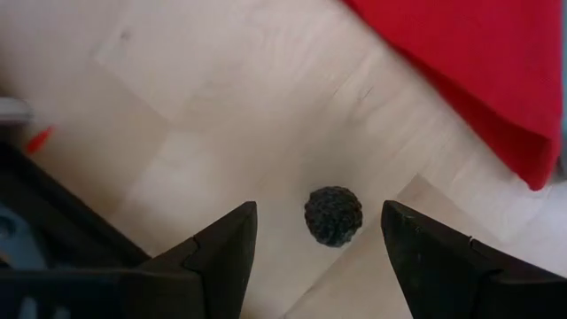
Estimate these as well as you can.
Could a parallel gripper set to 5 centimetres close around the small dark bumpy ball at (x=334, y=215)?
Yes.
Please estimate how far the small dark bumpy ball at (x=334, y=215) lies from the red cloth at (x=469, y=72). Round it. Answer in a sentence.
In the real scene, the small dark bumpy ball at (x=334, y=215) and the red cloth at (x=469, y=72) are separated by 7 centimetres, point to point.
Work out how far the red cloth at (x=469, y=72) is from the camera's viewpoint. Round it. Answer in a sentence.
Along the camera's viewing axis, the red cloth at (x=469, y=72) is 10 centimetres out.
